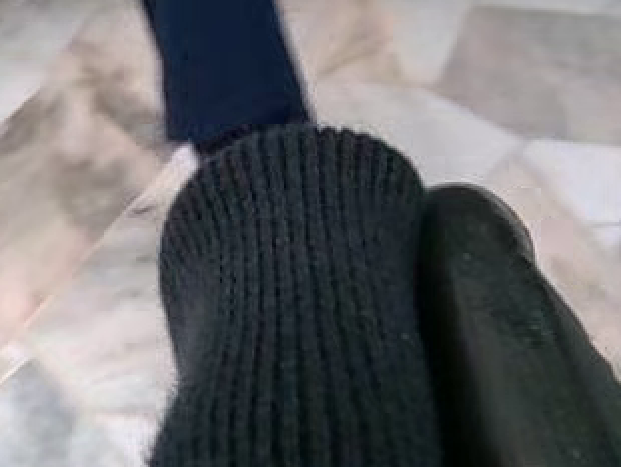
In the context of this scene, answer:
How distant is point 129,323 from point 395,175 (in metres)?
0.946

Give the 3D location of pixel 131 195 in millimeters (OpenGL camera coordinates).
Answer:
(-248, 52, -1116)

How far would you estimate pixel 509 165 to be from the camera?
1.051 m

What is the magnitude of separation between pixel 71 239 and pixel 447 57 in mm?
591

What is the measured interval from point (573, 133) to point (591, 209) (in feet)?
0.400

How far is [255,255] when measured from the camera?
0.225 ft

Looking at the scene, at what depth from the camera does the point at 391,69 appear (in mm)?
1182

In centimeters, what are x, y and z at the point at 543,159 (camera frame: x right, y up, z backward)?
(29.3, 9.4, -104.7)

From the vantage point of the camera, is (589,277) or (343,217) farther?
(589,277)

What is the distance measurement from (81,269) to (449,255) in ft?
3.374

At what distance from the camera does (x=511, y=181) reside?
1.036 meters

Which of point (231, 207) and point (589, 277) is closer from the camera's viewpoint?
point (231, 207)

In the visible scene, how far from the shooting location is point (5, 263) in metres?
1.078

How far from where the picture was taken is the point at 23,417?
0.940 metres

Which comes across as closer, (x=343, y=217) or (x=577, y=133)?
(x=343, y=217)

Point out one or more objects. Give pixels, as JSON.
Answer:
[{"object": "ribbed knit", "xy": [293, 409]}]

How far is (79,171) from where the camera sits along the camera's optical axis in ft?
3.799

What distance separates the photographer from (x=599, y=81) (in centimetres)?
110.9
